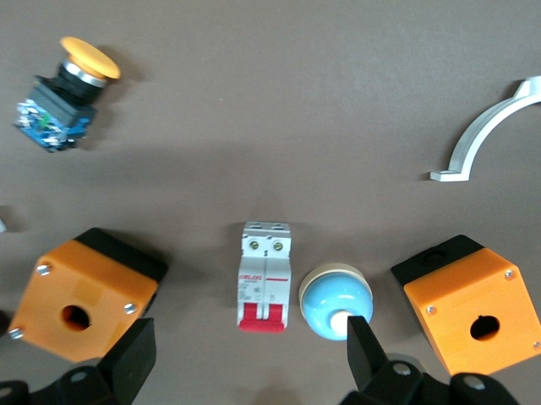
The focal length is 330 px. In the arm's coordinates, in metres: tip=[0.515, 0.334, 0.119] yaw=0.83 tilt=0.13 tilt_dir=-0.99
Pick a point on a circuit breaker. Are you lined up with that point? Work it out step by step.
Circuit breaker: at (264, 275)
Spot straight below the gripper: (258, 270)
Error right in the picture ≈ 0.003 m
Error up in the picture ≈ -0.002 m
Picture right, in the arm's axes = (cos(yaw), sin(yaw)) = (cos(0.83), sin(0.83)) = (0.675, 0.738)
Picture up, in the arm's axes = (-sin(yaw), cos(yaw)) = (-0.738, 0.675)
Move = error right * picture right + error up * picture up = 0.003 * (0.675, 0.738) + (-0.002) * (-0.738, 0.675) = (0.004, 0.001) m
New position = tip + move = (0.515, 0.334) + (0.004, 0.001) = (0.519, 0.335) m
Length of the move = sqrt(0.004^2 + 0.001^2) = 0.004 m
Lined up (within 0.02 m)? 0.004 < 0.02, so yes
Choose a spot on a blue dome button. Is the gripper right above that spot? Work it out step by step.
Blue dome button: at (336, 302)
Spot straight below the gripper: (258, 270)
Error right in the picture ≈ 0.058 m
Error up in the picture ≈ -0.040 m
Picture right, in the arm's axes = (cos(yaw), sin(yaw)) = (cos(0.83), sin(0.83)) = (0.675, 0.738)
Picture up, in the arm's axes = (-sin(yaw), cos(yaw)) = (-0.738, 0.675)
Move = error right * picture right + error up * picture up = 0.058 * (0.675, 0.738) + (-0.040) * (-0.738, 0.675) = (0.069, 0.016) m
New position = tip + move = (0.515, 0.334) + (0.069, 0.016) = (0.584, 0.350) m
Length of the move = sqrt(0.069^2 + 0.016^2) = 0.071 m
Lined up (within 0.02 m)? 0.071 >= 0.02, so no
